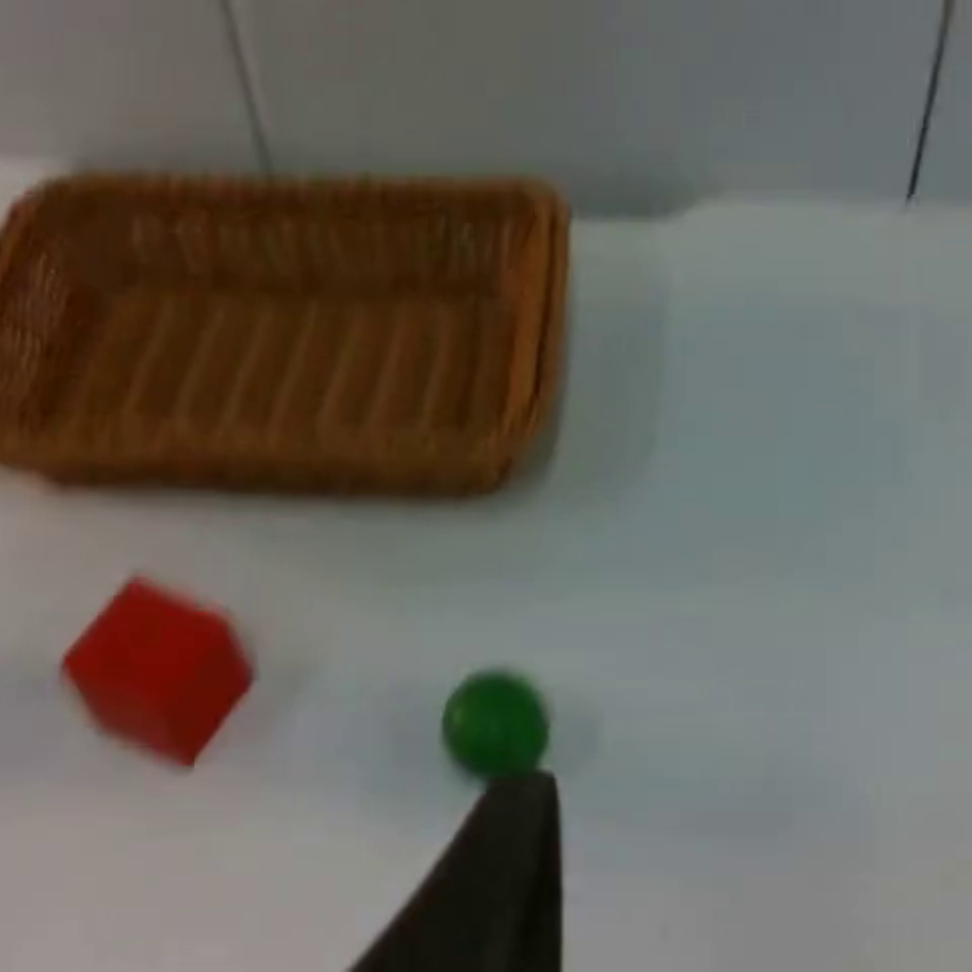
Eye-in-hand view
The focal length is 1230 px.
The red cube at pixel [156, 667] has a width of 6.7cm.
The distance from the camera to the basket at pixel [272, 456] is 54.6cm.
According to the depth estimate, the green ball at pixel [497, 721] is 48.6cm from the camera.
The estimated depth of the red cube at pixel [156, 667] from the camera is 48.8cm.
